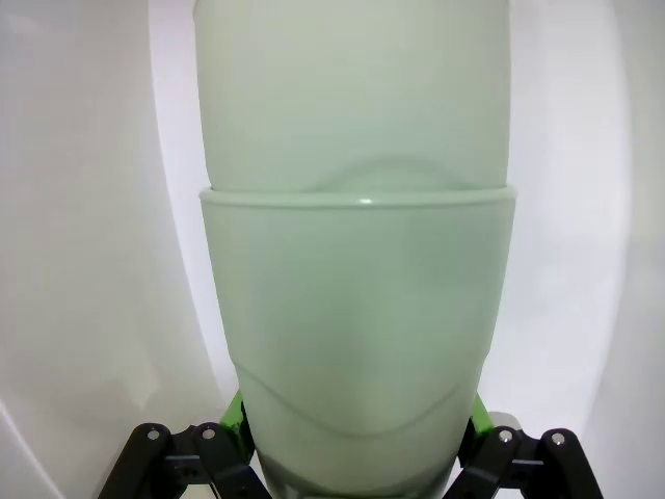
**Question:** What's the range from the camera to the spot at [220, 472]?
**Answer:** It's 7.7 cm away.

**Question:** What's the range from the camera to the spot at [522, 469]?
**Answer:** It's 7.9 cm away.

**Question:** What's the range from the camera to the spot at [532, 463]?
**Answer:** It's 7.9 cm away.

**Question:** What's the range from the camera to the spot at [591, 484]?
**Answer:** It's 6.4 cm away.

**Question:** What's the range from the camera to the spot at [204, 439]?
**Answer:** It's 8.7 cm away.

